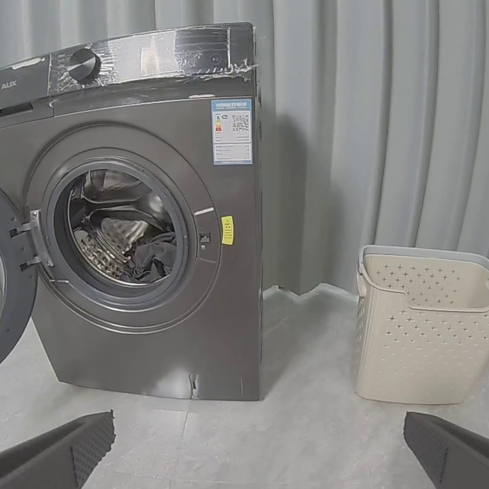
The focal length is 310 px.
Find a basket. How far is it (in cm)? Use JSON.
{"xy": [458, 312], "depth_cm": 61.8}
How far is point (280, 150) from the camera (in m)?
1.089
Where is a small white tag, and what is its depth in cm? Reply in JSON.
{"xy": [229, 113], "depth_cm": 49.9}
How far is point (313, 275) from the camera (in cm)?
129.7
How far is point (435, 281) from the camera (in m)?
0.840
